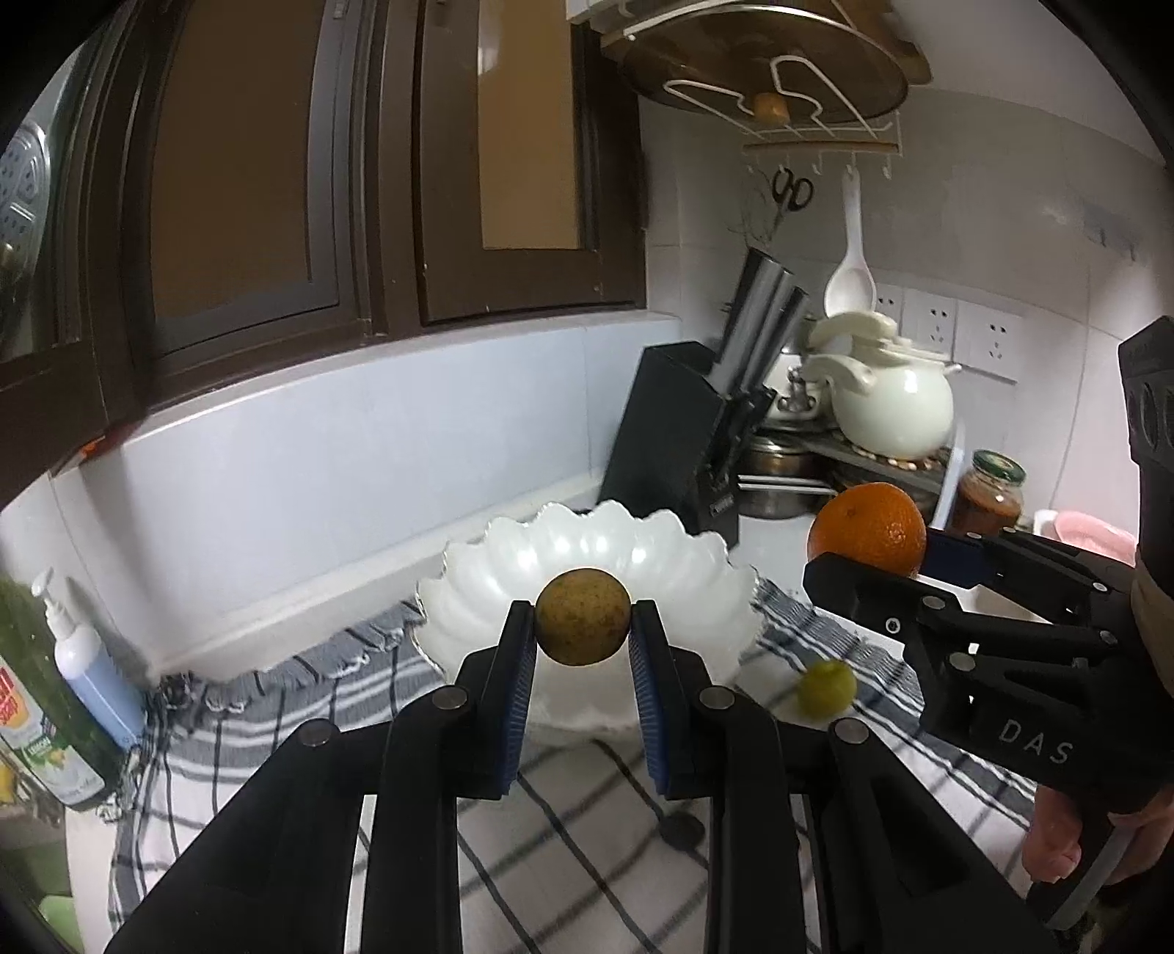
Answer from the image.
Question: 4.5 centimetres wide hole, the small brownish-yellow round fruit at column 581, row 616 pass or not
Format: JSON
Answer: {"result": true}

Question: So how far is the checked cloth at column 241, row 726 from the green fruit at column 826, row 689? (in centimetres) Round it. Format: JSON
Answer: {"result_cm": 48}

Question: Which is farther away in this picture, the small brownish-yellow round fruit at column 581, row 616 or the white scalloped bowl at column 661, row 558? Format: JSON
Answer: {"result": "white scalloped bowl"}

